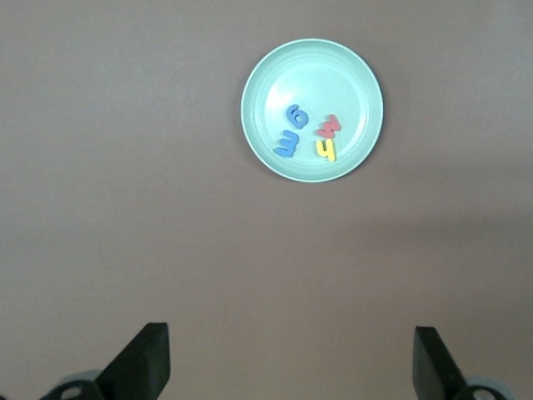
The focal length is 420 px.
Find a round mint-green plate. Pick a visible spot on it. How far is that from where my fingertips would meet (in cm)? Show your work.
Where the fingertips would meet: pixel (292, 347), depth ≈ 16.4 cm
Round mint-green plate: pixel (316, 75), depth ≈ 59.1 cm
Ahead = object depth − fingertip depth = 59.1 − 16.4 = 42.7 cm
Right of the fingertips ≈ 0.8 cm
Down from the fingertips ≈ -22.5 cm
Total distance = √(ahead² + right² + down²) = √(42.7² + 0.8² + (-22.5)²) = 48.3 cm
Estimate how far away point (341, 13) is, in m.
0.583
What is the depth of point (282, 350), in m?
0.670
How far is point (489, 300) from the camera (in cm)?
65.7
